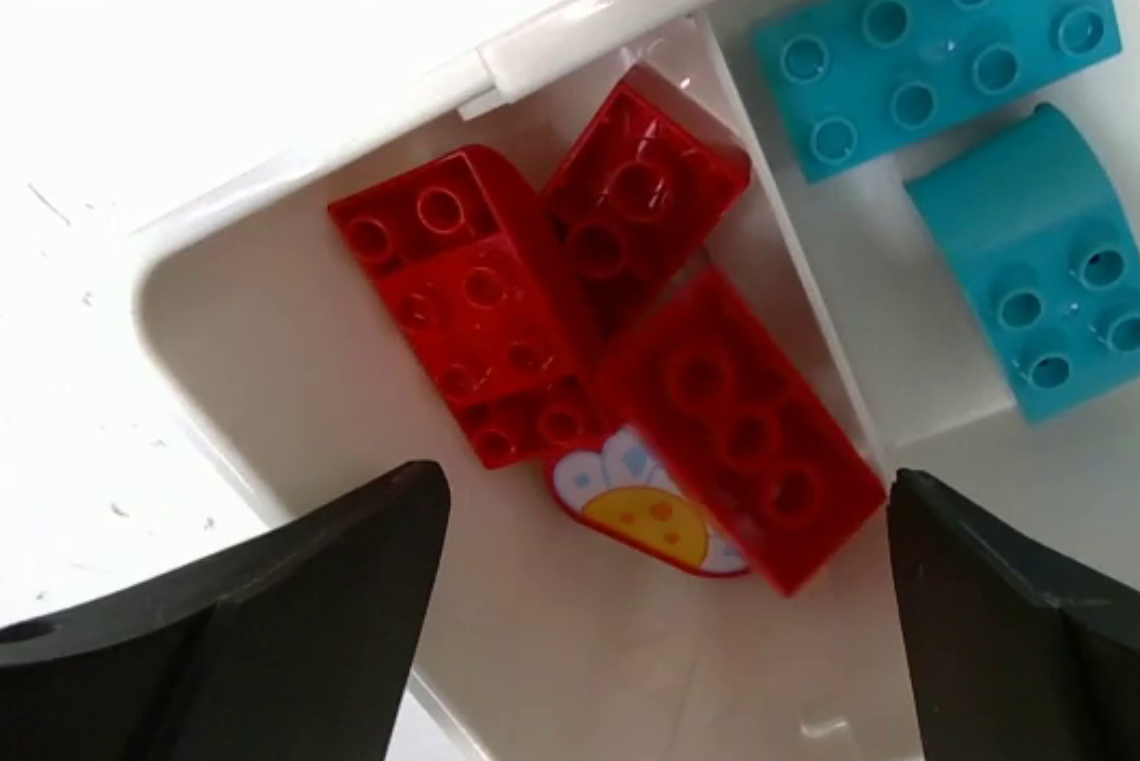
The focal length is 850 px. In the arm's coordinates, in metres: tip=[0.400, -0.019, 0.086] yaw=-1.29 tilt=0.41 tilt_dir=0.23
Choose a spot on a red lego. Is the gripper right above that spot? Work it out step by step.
Red lego: pixel (697, 378)
Spot straight below the gripper: (657, 435)
Offset right in the picture ≈ 0.008 m
Offset up in the picture ≈ 0.010 m
Picture right, in the arm's axes = (cos(yaw), sin(yaw)) = (cos(-1.29), sin(-1.29)) = (0.277, -0.961)
Picture up, in the arm's axes = (-sin(yaw), cos(yaw)) = (0.961, 0.277)
Move = offset right × picture right + offset up × picture up = 0.008 × (0.277, -0.961) + 0.010 × (0.961, 0.277) = (0.012, -0.005) m
Target = tip + move = (0.400, -0.019) + (0.012, -0.005) = (0.412, -0.024) m
Length of the move = √(0.012² + (-0.005)²) = 0.013 m
Lined up (within 0.02 m)? 0.013 < 0.02, so yes
